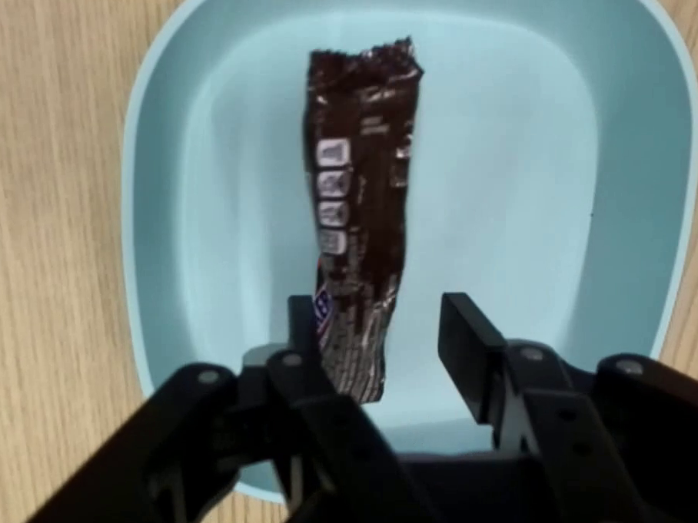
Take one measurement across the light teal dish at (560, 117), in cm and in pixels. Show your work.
Real size ≈ 18.5 cm
Edges: (122, 226), (689, 226)
Size in the image = 689 − 122 = 567 px
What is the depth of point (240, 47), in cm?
18.6
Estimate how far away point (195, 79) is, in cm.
18.4
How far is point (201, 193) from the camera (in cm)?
19.9
